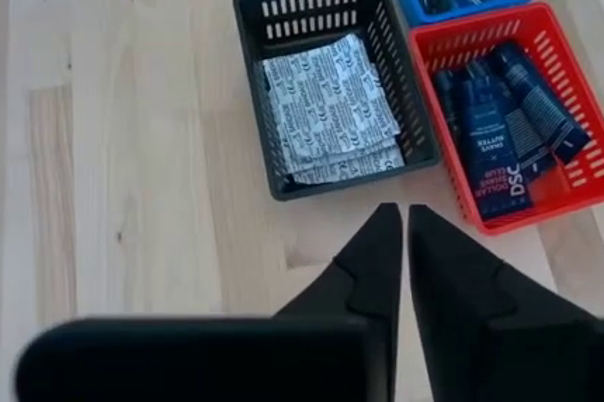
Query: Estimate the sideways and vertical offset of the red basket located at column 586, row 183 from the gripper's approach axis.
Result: right by 6.0 inches, down by 3.3 inches
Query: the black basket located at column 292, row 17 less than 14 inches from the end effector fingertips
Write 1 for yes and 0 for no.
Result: 1
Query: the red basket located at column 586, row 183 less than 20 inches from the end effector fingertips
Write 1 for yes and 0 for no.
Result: 1
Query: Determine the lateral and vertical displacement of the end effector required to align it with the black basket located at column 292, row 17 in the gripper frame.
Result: left by 2.6 inches, up by 1.1 inches
